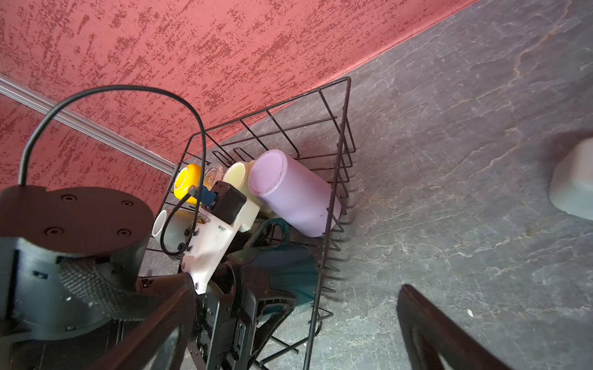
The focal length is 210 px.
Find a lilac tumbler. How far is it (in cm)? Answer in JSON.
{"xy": [291, 192], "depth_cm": 24.3}
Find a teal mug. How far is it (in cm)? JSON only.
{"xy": [288, 265], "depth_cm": 23.2}
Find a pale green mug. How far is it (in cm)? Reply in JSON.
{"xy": [235, 174], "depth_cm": 32.8}
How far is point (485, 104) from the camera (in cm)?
28.4
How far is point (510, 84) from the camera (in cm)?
27.6
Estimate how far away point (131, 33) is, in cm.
44.5
